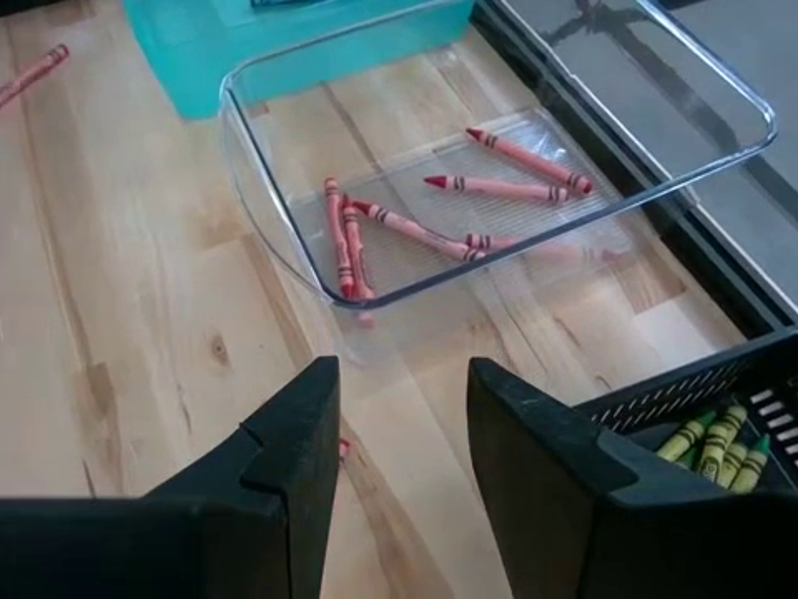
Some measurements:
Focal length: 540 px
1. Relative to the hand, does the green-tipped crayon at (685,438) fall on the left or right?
right
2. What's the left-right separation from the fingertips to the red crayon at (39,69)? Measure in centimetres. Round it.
left by 26
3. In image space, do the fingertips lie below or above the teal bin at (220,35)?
below
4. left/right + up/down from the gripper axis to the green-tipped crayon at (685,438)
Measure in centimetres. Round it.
right by 15 and down by 11
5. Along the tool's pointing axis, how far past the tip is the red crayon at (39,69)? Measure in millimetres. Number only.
356
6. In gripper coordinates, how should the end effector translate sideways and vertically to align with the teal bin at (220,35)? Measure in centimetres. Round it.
left by 10 and up by 9
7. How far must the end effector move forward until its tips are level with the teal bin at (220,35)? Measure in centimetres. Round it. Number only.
29
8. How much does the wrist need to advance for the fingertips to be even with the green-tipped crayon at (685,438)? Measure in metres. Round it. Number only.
0.13
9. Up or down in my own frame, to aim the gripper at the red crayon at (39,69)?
up
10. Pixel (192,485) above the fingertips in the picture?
no
